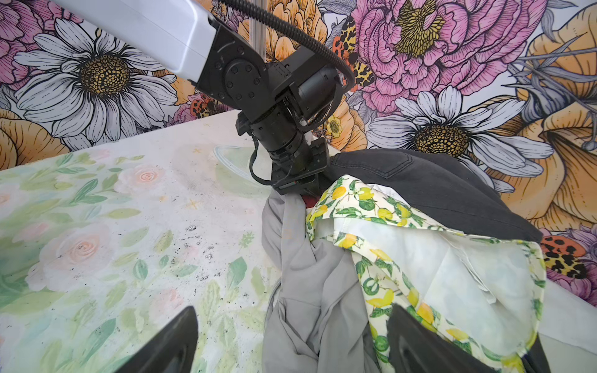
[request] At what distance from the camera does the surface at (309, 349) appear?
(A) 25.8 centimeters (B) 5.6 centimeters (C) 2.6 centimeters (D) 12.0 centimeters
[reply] A
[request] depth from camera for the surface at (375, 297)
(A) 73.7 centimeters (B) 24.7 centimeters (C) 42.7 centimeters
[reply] B
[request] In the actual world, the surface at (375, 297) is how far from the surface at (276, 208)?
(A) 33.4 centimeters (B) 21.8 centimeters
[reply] B
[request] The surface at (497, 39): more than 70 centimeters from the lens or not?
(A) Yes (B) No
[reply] B
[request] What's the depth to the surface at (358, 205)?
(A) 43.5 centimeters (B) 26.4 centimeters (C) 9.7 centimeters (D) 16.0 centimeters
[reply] B
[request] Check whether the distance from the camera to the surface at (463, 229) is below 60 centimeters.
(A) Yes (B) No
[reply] A
